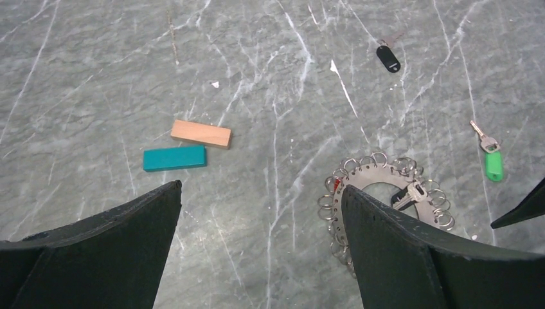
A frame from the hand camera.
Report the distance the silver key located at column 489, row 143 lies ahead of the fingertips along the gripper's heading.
That'd be 7.3 inches.
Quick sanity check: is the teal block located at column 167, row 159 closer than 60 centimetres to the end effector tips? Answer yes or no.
yes
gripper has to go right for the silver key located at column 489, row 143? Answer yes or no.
yes
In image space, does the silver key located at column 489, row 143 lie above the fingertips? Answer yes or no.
Yes.
